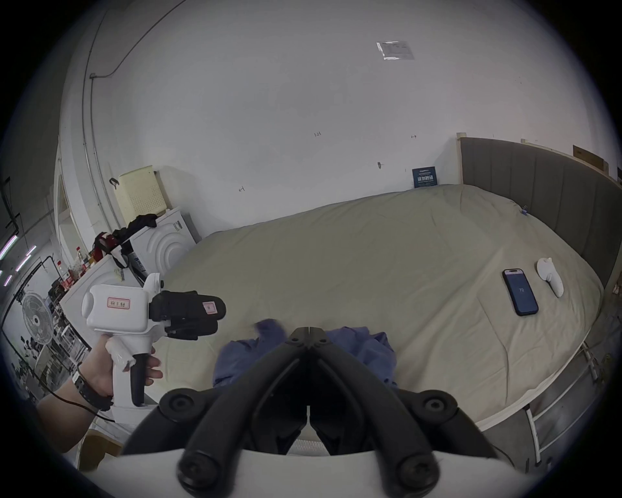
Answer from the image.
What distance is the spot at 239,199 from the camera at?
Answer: About 51.0 in from the camera.
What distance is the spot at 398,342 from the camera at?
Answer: About 11.9 in from the camera.
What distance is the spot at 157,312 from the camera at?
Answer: About 7.0 in from the camera.
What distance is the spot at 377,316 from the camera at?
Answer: About 14.5 in from the camera.
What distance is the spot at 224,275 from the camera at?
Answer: About 28.1 in from the camera.
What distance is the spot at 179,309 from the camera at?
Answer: About 7.6 in from the camera.
